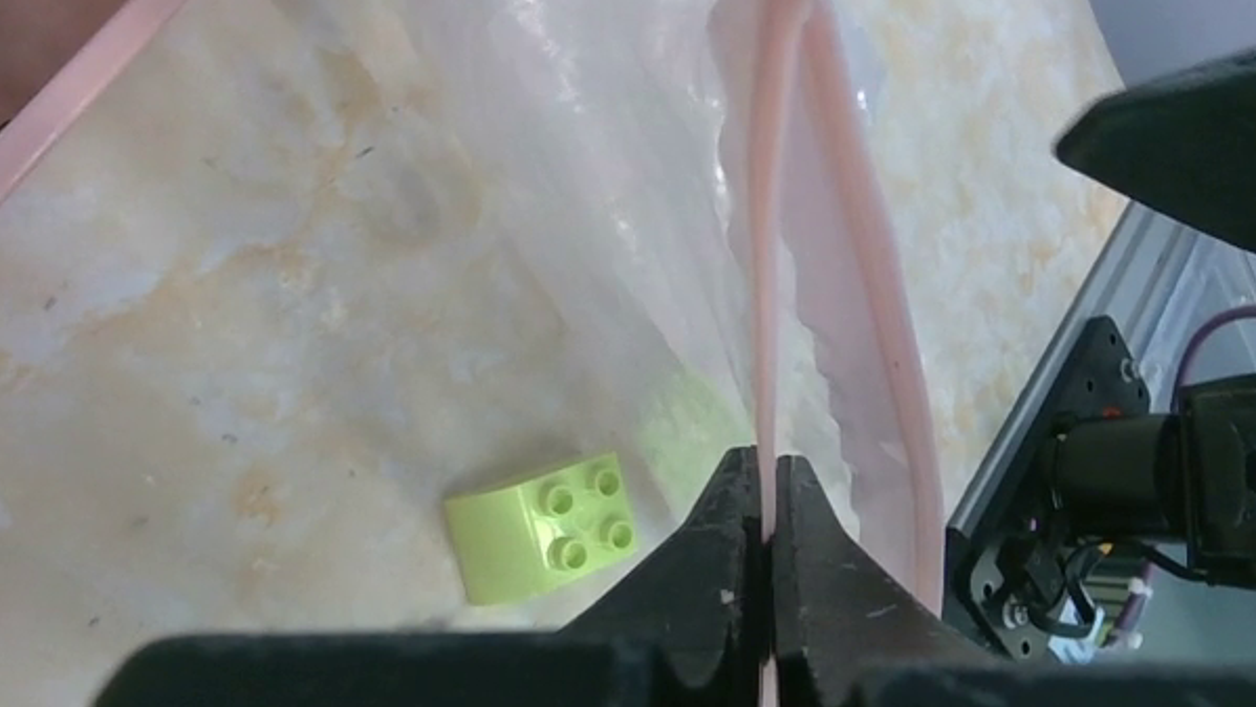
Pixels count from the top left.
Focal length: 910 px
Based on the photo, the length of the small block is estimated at 5.1 cm.
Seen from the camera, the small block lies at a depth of 25.5 cm.
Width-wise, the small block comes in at 3.2 cm.
